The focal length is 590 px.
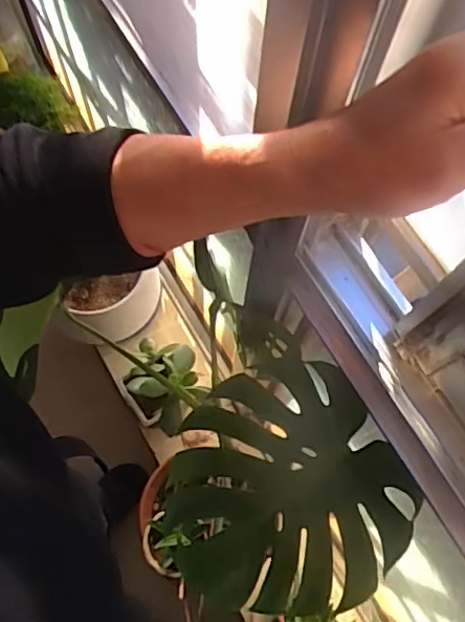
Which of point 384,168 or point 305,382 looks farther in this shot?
point 305,382

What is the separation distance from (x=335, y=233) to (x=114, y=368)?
904 millimetres

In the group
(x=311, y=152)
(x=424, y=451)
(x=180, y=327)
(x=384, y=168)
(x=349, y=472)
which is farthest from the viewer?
(x=180, y=327)

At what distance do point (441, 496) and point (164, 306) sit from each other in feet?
3.123

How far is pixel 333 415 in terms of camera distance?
0.588 m

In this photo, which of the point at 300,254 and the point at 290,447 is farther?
the point at 290,447

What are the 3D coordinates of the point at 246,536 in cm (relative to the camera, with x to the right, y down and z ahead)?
(1.4, 23.1, 60.6)

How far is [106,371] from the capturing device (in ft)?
4.216

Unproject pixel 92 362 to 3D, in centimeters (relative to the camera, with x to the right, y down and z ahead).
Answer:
(-30.0, 11.0, 126.5)

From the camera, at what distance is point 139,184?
31.1 centimetres

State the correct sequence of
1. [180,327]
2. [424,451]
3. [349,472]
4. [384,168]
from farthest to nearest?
[180,327]
[349,472]
[424,451]
[384,168]

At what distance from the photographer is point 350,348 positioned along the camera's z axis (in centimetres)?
46.4

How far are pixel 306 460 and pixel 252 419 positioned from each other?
2.67 inches

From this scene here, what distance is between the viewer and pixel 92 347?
1237mm

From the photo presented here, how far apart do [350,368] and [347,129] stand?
25.0 cm

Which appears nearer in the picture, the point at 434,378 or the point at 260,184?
the point at 260,184

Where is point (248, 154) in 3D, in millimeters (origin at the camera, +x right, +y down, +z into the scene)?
(8, -72, 275)

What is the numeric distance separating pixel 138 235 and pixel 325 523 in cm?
38.3

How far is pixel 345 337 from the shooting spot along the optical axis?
0.464m

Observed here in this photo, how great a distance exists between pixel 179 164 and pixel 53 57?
1.263 meters

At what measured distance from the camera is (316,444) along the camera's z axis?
595 mm

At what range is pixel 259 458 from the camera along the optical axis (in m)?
0.608

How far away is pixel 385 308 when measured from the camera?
1.588 feet
